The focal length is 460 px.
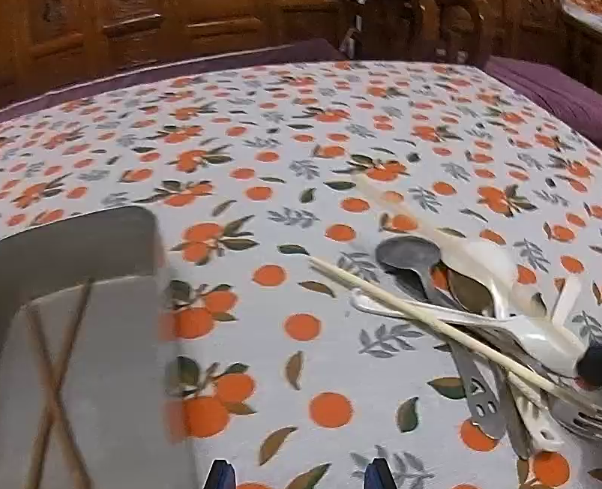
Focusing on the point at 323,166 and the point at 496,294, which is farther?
the point at 323,166

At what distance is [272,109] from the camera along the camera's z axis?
0.537 metres

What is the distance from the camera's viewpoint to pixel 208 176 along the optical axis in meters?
0.405

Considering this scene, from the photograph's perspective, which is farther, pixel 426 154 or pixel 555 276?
pixel 426 154

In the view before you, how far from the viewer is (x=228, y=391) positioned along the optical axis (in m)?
0.225

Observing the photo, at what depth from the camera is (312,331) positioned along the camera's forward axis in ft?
0.844

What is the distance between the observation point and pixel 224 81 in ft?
2.104

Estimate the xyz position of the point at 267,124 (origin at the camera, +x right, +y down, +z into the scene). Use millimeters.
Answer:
(-36, -133, 496)

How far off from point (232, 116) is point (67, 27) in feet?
3.138

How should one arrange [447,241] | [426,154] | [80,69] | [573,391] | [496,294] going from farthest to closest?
[80,69]
[426,154]
[447,241]
[496,294]
[573,391]

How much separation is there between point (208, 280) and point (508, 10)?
154.2cm

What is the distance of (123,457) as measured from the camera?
191 mm

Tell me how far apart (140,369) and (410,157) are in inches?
12.51

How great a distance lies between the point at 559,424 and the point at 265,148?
13.84 inches

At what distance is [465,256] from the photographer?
0.936 ft

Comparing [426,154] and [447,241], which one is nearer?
[447,241]

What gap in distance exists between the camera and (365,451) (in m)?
0.197

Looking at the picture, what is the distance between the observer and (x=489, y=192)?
0.392 meters

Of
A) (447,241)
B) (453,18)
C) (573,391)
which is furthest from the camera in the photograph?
(453,18)

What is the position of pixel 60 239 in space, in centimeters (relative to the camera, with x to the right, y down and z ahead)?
(-15.1, -1.0, 26.5)

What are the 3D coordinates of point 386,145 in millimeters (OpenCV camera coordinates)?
(85, -102, 456)

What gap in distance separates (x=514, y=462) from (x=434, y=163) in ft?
0.988

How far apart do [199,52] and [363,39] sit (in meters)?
0.453
